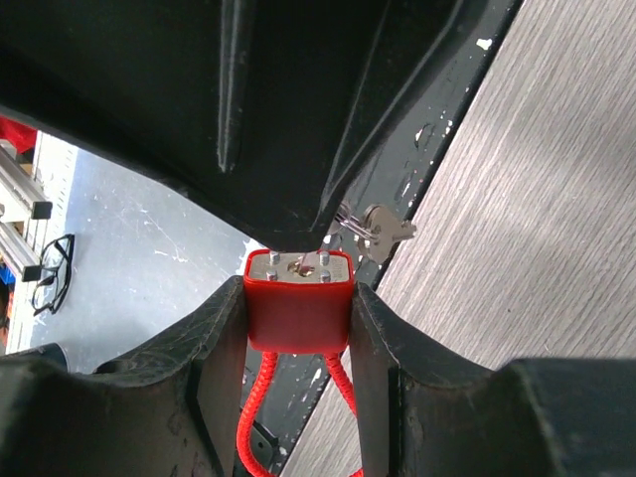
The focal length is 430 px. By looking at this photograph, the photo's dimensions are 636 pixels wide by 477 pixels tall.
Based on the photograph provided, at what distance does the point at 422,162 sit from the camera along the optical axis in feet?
1.01

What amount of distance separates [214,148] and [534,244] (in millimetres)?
251

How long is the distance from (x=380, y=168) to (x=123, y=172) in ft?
1.12

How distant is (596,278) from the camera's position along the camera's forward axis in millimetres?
254

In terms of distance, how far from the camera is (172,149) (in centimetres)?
7.2

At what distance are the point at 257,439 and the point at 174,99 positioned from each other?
1.357 feet

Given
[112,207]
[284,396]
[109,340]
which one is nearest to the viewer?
[284,396]

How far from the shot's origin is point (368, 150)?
74mm

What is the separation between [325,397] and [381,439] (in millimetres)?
311

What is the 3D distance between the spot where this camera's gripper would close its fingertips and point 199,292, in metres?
0.33

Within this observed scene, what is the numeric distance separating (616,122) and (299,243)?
231mm

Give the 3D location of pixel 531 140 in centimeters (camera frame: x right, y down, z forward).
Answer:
(13.2, -6.1, 26.8)

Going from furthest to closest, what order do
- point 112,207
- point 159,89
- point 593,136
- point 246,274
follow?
point 112,207 → point 593,136 → point 246,274 → point 159,89

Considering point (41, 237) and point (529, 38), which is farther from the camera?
point (41, 237)

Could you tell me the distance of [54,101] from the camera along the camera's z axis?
57 millimetres

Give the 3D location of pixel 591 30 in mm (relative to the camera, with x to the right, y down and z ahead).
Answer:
(155, -118, 245)

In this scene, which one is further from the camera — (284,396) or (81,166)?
(81,166)

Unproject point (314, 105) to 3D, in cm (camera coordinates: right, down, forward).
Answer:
(-0.1, -2.1, 6.9)

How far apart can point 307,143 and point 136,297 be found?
0.51 metres

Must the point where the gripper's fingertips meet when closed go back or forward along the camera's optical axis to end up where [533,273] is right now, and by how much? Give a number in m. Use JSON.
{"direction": "forward", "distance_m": 0.123}

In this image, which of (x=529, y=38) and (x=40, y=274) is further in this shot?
(x=40, y=274)

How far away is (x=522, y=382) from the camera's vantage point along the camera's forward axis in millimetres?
35

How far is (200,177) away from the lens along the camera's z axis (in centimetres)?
7.9

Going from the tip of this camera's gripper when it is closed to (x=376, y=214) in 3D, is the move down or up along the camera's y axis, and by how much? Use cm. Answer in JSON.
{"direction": "up", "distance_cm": 2.4}

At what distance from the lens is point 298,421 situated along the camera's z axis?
39.4 centimetres

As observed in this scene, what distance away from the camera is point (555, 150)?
261mm

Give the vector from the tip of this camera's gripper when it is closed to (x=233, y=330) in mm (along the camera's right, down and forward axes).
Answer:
(-15, 6, -41)
